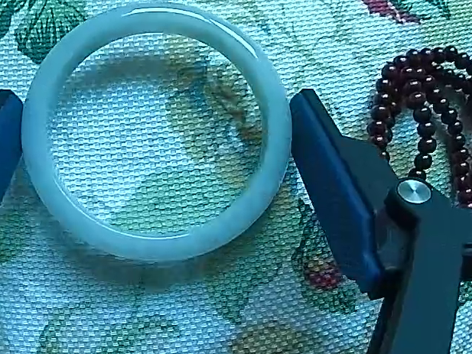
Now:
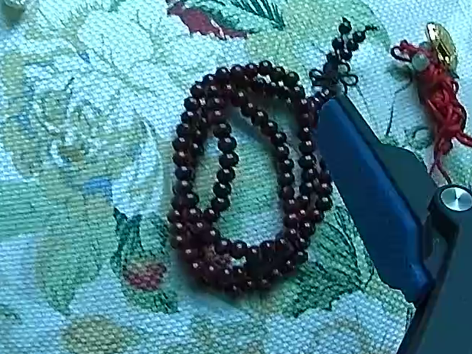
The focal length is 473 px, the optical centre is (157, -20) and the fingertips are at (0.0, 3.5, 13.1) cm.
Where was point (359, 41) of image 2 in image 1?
out of view
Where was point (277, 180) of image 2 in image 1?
[451, 169]
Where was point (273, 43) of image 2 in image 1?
[443, 32]
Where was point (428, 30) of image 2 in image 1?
out of view
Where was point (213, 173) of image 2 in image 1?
[408, 158]
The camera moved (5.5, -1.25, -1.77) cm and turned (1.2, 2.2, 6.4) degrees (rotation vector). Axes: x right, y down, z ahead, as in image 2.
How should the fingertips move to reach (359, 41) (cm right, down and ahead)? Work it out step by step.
In image 1: out of view, so can't triangulate
Depth ≈ 16.3 cm
Right of the camera ≈ 7.5 cm
Down from the camera ≈ 2.3 cm
Offset = (right, down, depth) - fingertips = (7.5, 2.3, 16.3) - (0.0, 3.5, 13.1) = (7.5, -1.2, 3.2) cm
Would closing now pinch that exact spot? no
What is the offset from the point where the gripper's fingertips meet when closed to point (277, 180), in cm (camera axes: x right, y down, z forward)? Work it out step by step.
In image 1: (451, 169)
Lens distortion: too large to triangulate
Depth ≈ 13.9 cm
Right of the camera ≈ 3.9 cm
Down from the camera ≈ 6.4 cm
Offset = (right, down, depth) - fingertips = (3.9, 6.4, 13.9) - (0.0, 3.5, 13.1) = (3.9, 2.9, 0.8) cm
Would closing now pinch that exact spot? no
